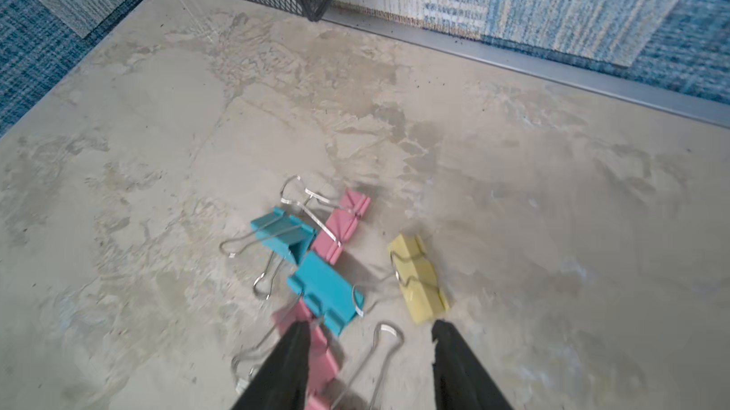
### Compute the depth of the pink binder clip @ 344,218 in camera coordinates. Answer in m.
approximately 0.227 m

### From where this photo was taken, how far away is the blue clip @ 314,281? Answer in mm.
approximately 211 mm

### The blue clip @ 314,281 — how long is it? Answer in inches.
approximately 2.0 in

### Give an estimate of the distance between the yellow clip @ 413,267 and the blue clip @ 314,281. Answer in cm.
approximately 7.0 cm

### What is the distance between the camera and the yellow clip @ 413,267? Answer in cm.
approximately 19.7 cm

